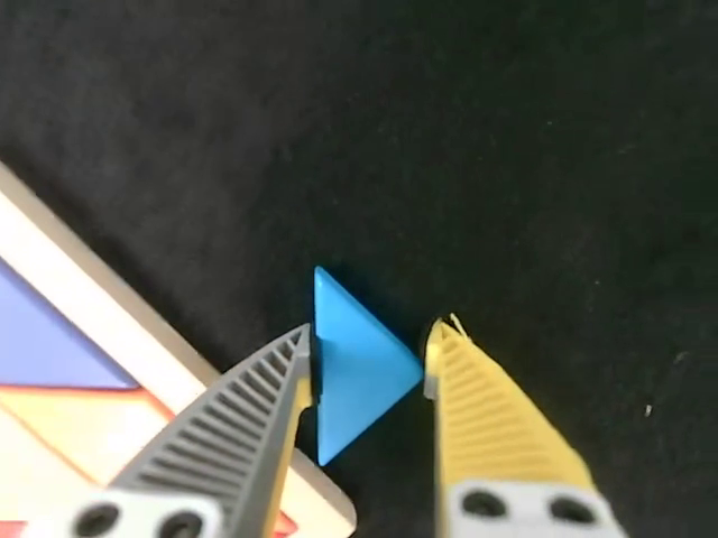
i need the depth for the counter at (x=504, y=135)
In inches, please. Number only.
4.0
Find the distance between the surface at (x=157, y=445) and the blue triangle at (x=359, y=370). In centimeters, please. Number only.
4.3
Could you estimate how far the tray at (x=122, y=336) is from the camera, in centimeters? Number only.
10.7
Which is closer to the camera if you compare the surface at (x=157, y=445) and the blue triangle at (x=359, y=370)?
surface at (x=157, y=445)
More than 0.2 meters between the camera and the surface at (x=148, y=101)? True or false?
false
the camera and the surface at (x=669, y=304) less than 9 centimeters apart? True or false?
false
